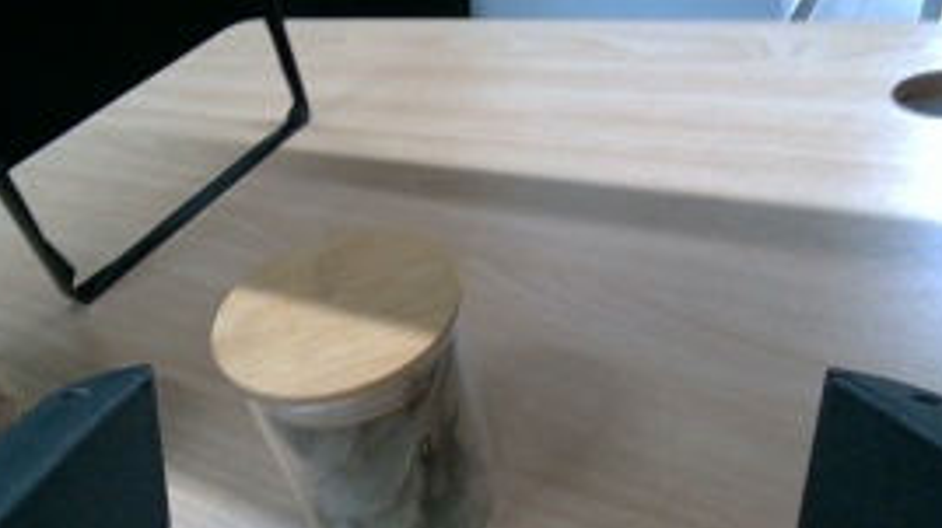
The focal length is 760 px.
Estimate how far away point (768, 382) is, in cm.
26.0
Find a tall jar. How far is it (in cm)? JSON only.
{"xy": [358, 400], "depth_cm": 18.1}
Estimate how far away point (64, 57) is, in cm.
108.4
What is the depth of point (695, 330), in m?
0.285
